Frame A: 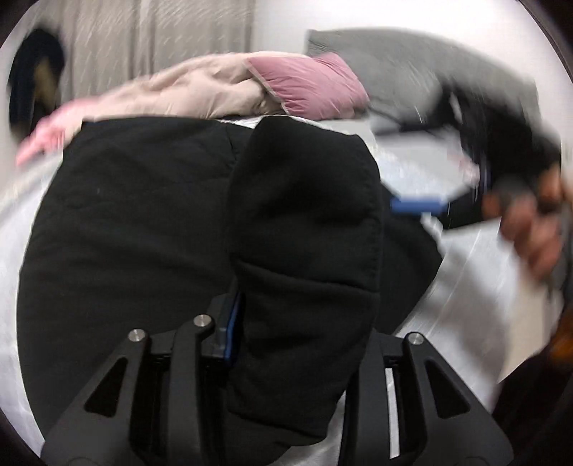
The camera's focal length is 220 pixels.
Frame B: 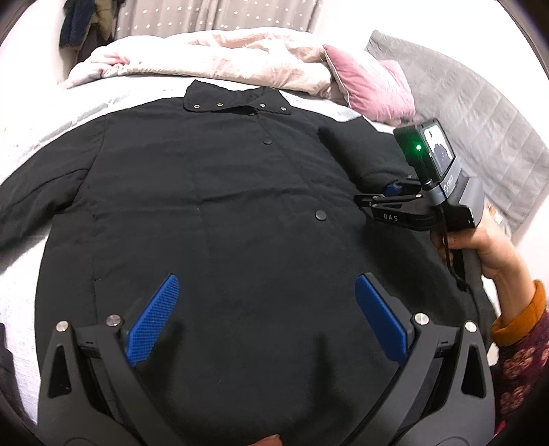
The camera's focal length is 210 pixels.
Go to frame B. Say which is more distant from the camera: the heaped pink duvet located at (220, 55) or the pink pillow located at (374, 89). Comparing the pink pillow located at (374, 89) and the heaped pink duvet located at (220, 55), the more distant object is the pink pillow.
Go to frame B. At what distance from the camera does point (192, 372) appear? The picture puts point (192, 372) at a depth of 0.11 m.
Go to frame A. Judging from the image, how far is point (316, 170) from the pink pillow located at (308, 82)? A straight line from point (316, 170) to the pink pillow located at (308, 82) would be 0.92 m long.
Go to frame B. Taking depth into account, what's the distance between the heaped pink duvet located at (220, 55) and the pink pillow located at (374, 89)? The estimated distance from the pink pillow located at (374, 89) to the heaped pink duvet located at (220, 55) is 0.62 m.
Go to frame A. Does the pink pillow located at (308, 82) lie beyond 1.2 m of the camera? no
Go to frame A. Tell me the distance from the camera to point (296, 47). Point (296, 47) appears at a camera distance of 1.66 m.
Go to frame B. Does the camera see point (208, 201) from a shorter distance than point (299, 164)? yes
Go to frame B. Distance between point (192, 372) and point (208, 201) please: A straight line from point (192, 372) to point (208, 201) would be 0.15 m long.
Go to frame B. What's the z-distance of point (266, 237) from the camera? From the lens, point (266, 237) is about 0.19 m away.
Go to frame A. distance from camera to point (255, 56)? The distance from the camera to point (255, 56) is 0.70 m.
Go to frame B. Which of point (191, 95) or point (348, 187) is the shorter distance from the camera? In the comparison between point (191, 95) and point (348, 187), the closer to the camera is point (348, 187).
